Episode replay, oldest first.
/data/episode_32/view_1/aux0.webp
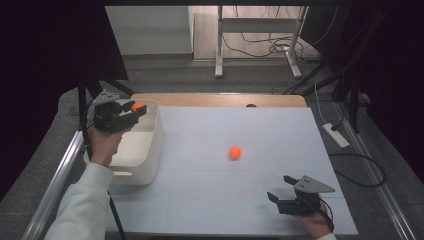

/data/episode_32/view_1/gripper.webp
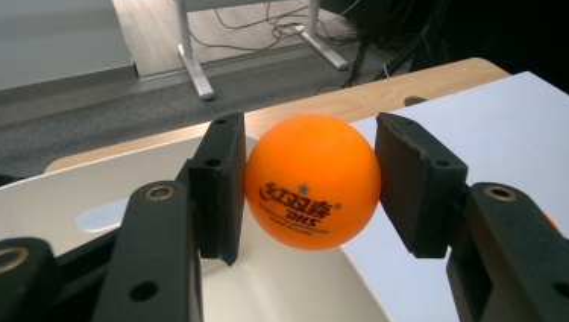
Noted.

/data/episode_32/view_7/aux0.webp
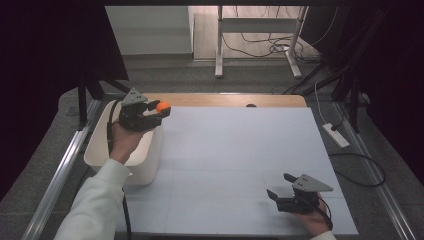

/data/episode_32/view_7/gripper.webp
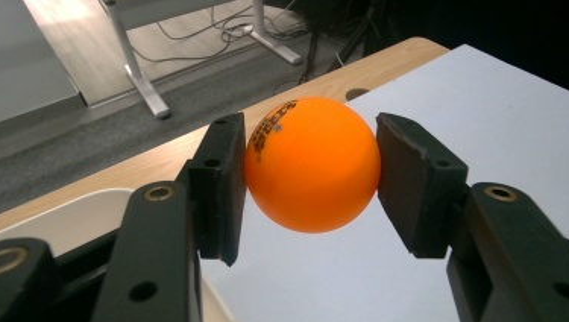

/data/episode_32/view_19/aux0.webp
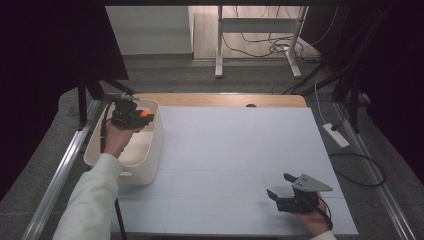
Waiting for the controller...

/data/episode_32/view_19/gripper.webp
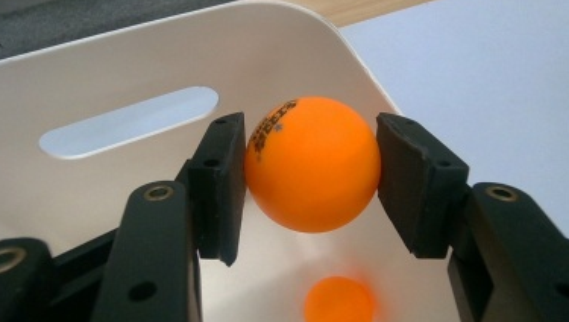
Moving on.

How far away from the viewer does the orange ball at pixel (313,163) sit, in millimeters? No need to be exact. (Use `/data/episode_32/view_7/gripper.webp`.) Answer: Approx. 99 millimetres
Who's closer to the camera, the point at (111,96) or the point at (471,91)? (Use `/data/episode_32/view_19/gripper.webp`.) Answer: The point at (111,96)
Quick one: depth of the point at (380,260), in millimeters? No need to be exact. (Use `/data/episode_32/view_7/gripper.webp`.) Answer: Approx. 315 millimetres
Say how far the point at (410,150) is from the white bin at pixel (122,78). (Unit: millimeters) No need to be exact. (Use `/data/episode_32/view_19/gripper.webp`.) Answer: Approx. 116 millimetres
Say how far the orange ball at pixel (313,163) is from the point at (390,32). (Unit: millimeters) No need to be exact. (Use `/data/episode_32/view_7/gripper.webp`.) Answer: Approx. 1690 millimetres
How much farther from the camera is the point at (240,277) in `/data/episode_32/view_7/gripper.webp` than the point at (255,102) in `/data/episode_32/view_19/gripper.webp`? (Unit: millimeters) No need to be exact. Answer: 136 millimetres
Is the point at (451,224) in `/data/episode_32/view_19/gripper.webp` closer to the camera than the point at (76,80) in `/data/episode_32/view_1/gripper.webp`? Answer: Yes
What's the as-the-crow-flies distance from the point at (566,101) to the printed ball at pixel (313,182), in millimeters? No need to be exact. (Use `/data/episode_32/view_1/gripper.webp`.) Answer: Approx. 671 millimetres
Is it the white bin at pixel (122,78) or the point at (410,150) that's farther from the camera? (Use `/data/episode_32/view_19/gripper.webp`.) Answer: The white bin at pixel (122,78)
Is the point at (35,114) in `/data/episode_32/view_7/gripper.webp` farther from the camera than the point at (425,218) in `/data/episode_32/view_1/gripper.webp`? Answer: Yes
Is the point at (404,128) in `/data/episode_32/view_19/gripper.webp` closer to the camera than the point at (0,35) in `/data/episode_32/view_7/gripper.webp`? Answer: Yes
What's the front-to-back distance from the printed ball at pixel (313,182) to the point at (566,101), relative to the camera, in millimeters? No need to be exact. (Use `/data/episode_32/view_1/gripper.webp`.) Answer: Approx. 459 millimetres
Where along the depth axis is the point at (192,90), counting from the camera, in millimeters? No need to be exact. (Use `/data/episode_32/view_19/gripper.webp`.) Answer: Approx. 288 millimetres
